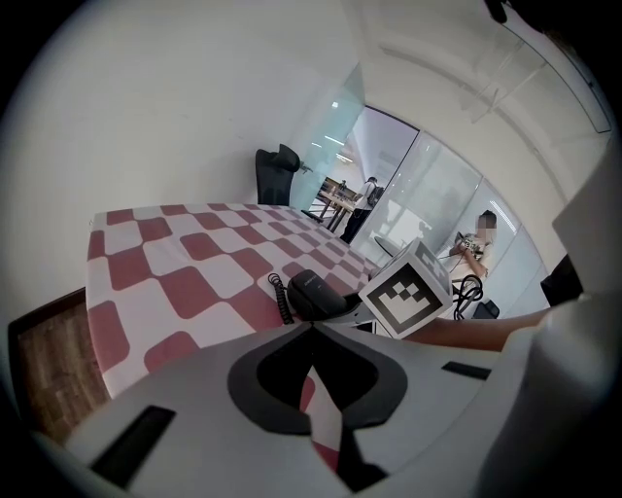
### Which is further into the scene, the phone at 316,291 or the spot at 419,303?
The phone at 316,291 is more distant.

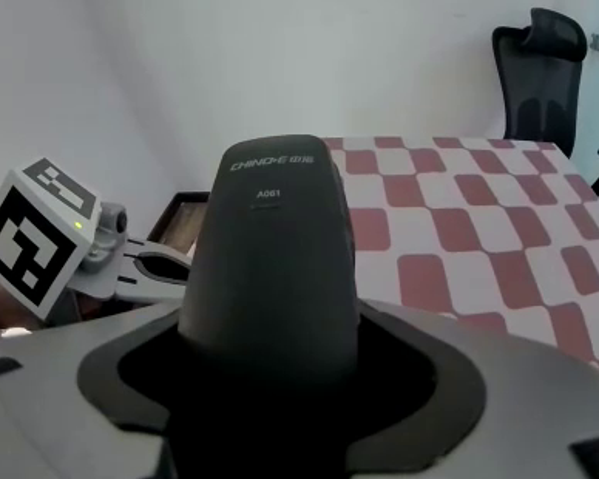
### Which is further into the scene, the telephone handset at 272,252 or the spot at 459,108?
The spot at 459,108 is more distant.

